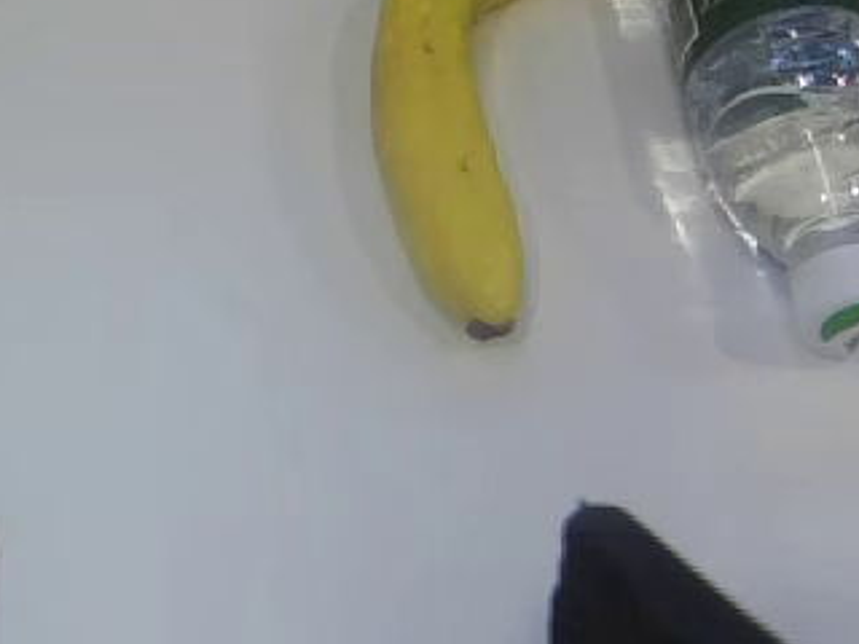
* **the white cap offset left or right of the gripper:** Right 16.2 centimetres
* **remaining TCP advance to the white cap:** 23.3 centimetres
* **the bottle forward separation from the fingertips along the approach axis:** 29.3 centimetres
* **the bottle sideways correction:** Right 15.8 centimetres
